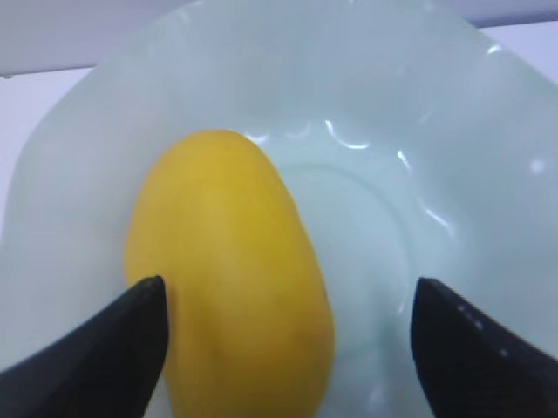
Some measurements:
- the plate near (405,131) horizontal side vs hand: right
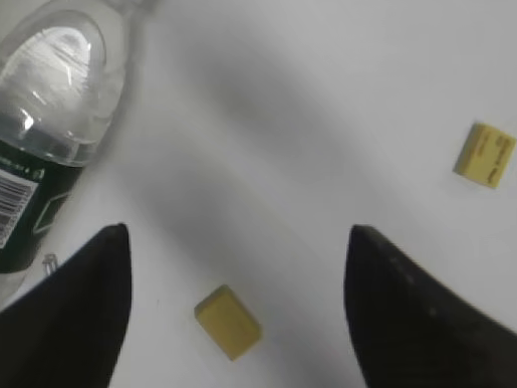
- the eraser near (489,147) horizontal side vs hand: right
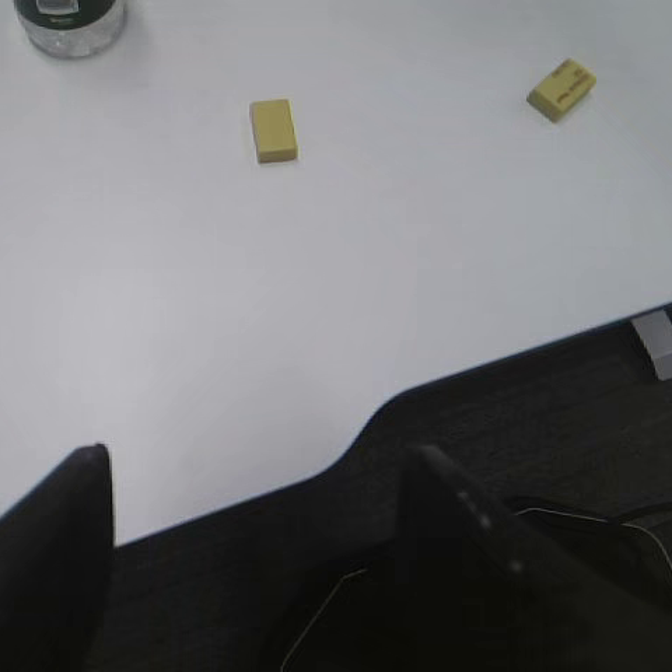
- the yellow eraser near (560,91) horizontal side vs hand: right
